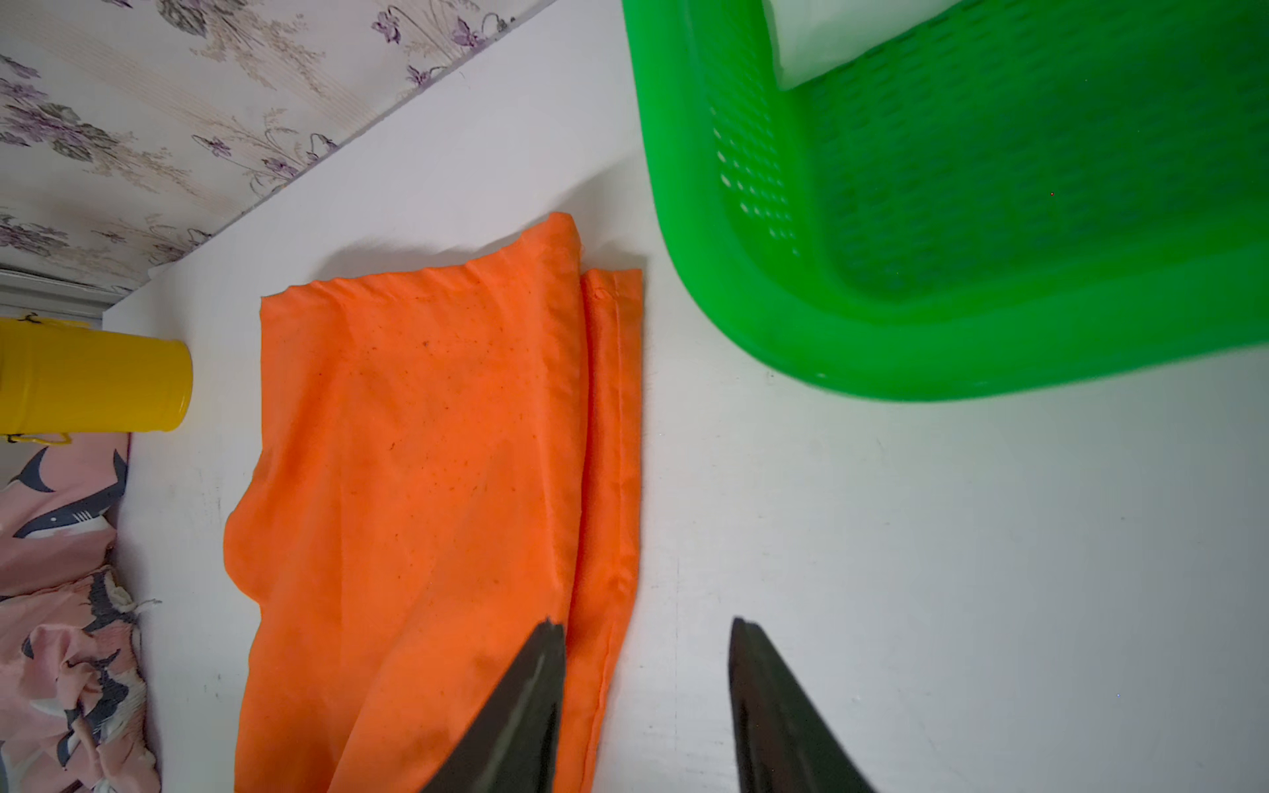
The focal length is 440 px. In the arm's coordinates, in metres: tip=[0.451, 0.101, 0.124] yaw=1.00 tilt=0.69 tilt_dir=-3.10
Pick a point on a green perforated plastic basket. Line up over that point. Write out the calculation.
Green perforated plastic basket: pixel (975, 219)
Spot straight below the gripper: (750, 536)
Error right in the picture ≈ 0.089 m
Error up in the picture ≈ 0.121 m
Picture right, in the arm's axes = (cos(yaw), sin(yaw)) = (cos(1.00), sin(1.00)) = (0.540, 0.841)
Picture up, in the arm's axes = (-sin(yaw), cos(yaw)) = (-0.841, 0.540)
Move = error right · picture right + error up · picture up = 0.089 · (0.540, 0.841) + 0.121 · (-0.841, 0.540) = (-0.054, 0.140) m
Target = tip + move = (0.451, 0.101) + (-0.054, 0.140) = (0.397, 0.241) m
Distance to move = √((-0.054)² + 0.140²) = 0.150 m
Lined up before the move (within 0.02 m)? 0.150 ≥ 0.02, so no
